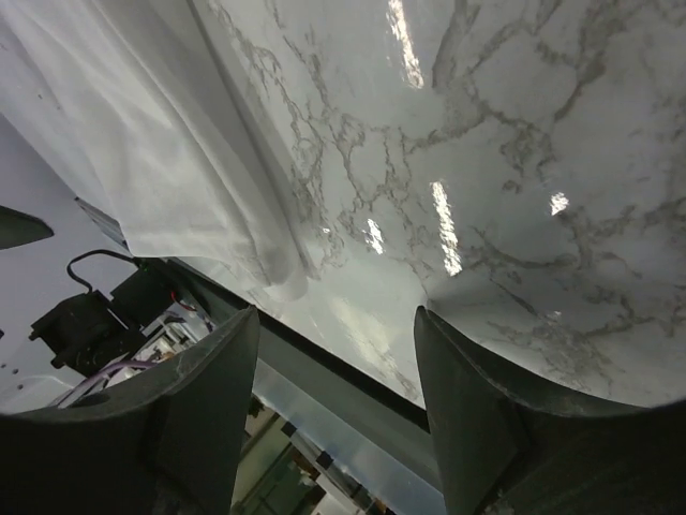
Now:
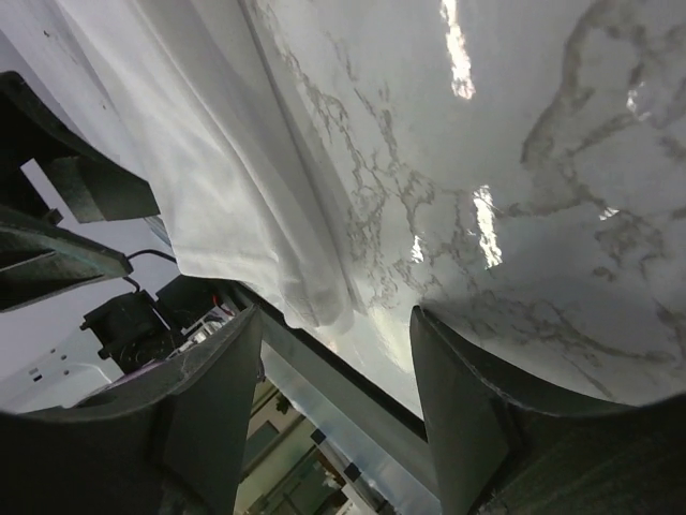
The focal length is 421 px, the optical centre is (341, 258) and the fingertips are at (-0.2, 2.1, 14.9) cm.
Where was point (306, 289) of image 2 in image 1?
[256, 249]
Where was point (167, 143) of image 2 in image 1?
[108, 119]
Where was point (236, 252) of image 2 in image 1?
[187, 226]
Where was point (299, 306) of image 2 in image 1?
[250, 265]
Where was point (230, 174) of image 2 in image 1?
[176, 144]
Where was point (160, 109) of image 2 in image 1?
[100, 82]
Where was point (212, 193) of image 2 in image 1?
[158, 168]
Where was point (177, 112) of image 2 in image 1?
[115, 83]
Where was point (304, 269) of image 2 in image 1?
[253, 229]
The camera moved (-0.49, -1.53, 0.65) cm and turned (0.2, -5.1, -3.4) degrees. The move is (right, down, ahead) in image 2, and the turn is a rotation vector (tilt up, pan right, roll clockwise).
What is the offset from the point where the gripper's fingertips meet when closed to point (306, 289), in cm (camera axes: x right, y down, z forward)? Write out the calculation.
Match in image 1: (256, 249)
Lens distortion: small
Without the rotation = (256, 249) rotated by (-0.2, 5.1, 3.4) degrees = (295, 247)
Disparity in y = 247 − 289 = -42 px
Pixels from centre = 247 − 258 = -11 px
Depth = (focal length × move down − pixels from centre × move ahead) ÷ disparity = (421 × (-1.53) − (-11) × 0.65) ÷ (-42) = (-644.13 − (-7.15)) ÷ (-42) = -636.98 ÷ (-42) = 15.2 cm
Right of the camera = (x − centre x) × depth ÷ focal length = (306 − 341) × 15.2 ÷ 421 = -1.3 cm
Down from the camera = (y − centre y) × depth ÷ focal length = (289 − 258) × 15.2 ÷ 421 = 1.1 cm
From the fingertips = (right, down, depth) − fingertips = (-1.3, 1.1, 15.2) − (-0.2, 2.1, 14.9) = (-1.1, -1.0, 0.3) cm
Would the fingertips close on that exact spot? maybe
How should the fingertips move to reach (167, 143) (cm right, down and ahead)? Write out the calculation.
Match in image 1: (108, 119)
Lens distortion: small
Without the rotation = (108, 119) rotated by (-0.2, 5.1, 3.4) degrees = (163, 115)
Disparity in y = 115 − 143 = -28 px
Pixels from centre = 115 − 258 = -143 px
Depth = (focal length × move down − pixels from centre × move ahead) ÷ disparity = (421 × (-1.53) − (-143) × 0.65) ÷ (-28) = (-644.13 − (-92.95)) ÷ (-28) = -551.18 ÷ (-28) = 19.7 cm
Right of the camera = (x − centre x) × depth ÷ focal length = (167 − 341) × 19.7 ÷ 421 = -8.1 cm
Down from the camera = (y − centre y) × depth ÷ focal length = (143 − 258) × 19.7 ÷ 421 = -5.4 cm
From the fingertips = (right, down, depth) − fingertips = (-8.1, -5.4, 19.7) − (-0.2, 2.1, 14.9) = (-7.9, -7.5, 4.8) cm
Would the fingertips close on that exact spot? no
